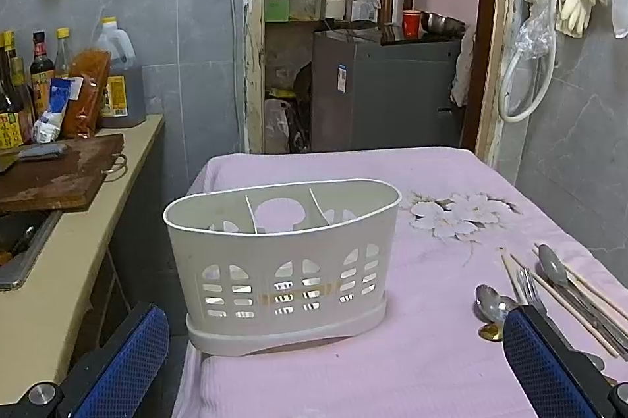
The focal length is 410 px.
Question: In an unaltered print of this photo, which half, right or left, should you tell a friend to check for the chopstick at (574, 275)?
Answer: right

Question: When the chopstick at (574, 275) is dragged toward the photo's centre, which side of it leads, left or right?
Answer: left

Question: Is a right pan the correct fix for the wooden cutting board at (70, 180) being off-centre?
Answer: no

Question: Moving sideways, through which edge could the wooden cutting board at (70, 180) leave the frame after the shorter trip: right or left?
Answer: left

